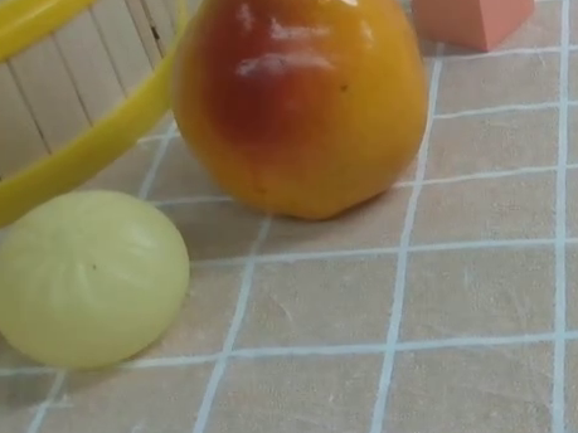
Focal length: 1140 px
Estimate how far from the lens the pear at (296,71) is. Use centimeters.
around 33.5 cm
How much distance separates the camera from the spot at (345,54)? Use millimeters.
around 338 mm
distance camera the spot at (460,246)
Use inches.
around 13.8 in
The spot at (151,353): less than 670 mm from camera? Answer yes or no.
yes
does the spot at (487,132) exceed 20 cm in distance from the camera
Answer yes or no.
yes
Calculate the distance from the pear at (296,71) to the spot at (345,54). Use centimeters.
around 1.5 cm
